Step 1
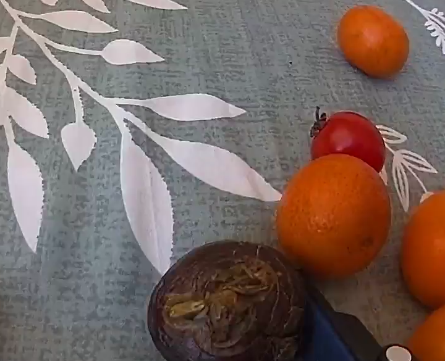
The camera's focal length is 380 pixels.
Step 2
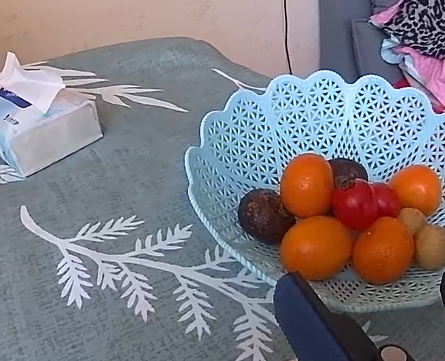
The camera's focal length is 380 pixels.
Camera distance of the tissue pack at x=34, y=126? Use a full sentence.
The tissue pack at x=34, y=126 lies at roughly 28.7 centimeters from the camera.
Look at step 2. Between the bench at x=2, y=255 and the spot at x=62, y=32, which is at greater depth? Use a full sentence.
Out of the bench at x=2, y=255 and the spot at x=62, y=32, the one further from the camera is the spot at x=62, y=32.
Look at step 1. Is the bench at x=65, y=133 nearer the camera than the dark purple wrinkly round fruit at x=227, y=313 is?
no
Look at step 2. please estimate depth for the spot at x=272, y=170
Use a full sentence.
From the look of it, the spot at x=272, y=170 is 29.5 centimeters from the camera.
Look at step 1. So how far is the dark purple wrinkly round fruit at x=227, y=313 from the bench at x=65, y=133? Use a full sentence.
Between the dark purple wrinkly round fruit at x=227, y=313 and the bench at x=65, y=133, the distance is 9.3 centimeters.
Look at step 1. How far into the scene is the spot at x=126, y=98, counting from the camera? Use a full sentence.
Seen from the camera, the spot at x=126, y=98 lies at a depth of 15.1 centimeters.
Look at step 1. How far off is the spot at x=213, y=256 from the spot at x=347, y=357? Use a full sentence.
Measured in 3D, the distance from the spot at x=347, y=357 to the spot at x=213, y=256 is 4.6 centimeters.
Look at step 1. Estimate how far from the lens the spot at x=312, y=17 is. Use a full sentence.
The estimated depth of the spot at x=312, y=17 from the camera is 21.2 centimeters.
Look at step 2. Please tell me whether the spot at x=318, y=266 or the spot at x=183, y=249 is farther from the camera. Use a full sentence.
Measured from the camera, the farther of the spot at x=318, y=266 and the spot at x=183, y=249 is the spot at x=183, y=249.
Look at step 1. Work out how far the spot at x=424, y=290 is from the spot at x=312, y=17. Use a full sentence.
The spot at x=424, y=290 and the spot at x=312, y=17 sit about 16.5 centimeters from each other.
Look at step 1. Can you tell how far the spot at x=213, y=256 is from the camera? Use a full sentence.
The image puts the spot at x=213, y=256 at a depth of 10.3 centimeters.
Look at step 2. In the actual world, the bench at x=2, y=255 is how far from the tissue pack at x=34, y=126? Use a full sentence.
The segment joining the bench at x=2, y=255 and the tissue pack at x=34, y=126 has a length of 11.6 centimeters.
